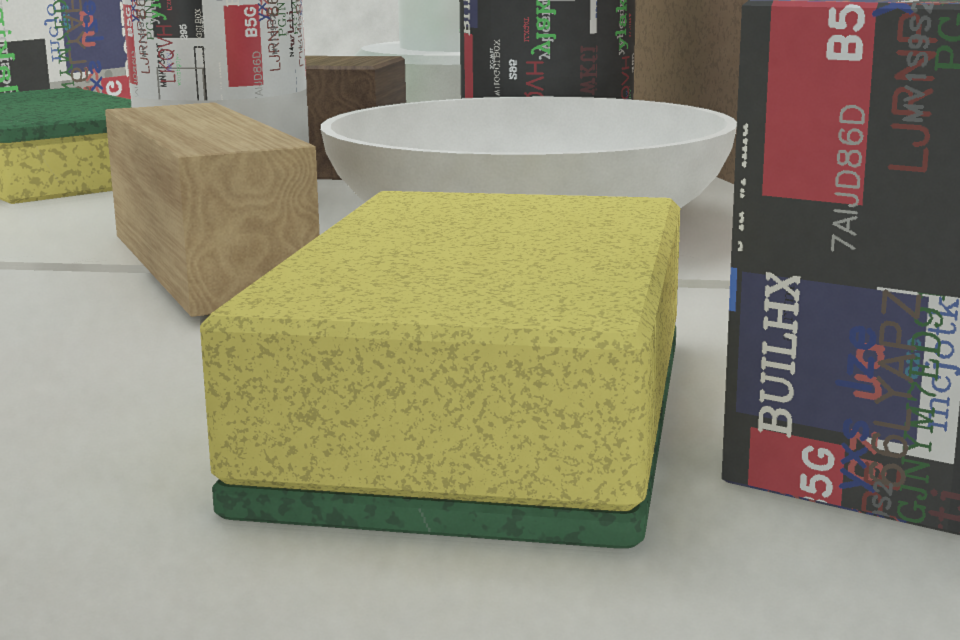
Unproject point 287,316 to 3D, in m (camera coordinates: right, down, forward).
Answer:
(-0.031, -0.001, 0.209)

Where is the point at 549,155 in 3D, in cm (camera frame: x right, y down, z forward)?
(1.8, -4.4, 34.8)

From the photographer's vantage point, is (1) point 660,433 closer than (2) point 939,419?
No

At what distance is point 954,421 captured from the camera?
20.5cm

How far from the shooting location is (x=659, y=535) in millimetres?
212

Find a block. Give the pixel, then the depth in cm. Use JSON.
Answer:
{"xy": [209, 197], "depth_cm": 32.2}

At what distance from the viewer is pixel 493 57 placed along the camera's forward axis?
47.4cm

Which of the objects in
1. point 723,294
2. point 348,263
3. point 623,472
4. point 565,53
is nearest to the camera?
point 623,472

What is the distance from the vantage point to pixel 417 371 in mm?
204

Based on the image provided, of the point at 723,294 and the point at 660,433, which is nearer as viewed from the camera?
the point at 660,433

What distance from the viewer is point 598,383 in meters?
0.199

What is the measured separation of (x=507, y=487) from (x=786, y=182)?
66 mm

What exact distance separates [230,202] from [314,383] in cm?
12.8

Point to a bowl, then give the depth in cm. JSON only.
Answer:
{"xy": [531, 134], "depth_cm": 46.7}

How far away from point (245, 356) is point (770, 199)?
88 millimetres

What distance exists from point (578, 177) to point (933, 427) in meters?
0.161

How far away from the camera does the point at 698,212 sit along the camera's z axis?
443mm

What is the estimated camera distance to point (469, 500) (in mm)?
211

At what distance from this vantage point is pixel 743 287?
0.721 feet
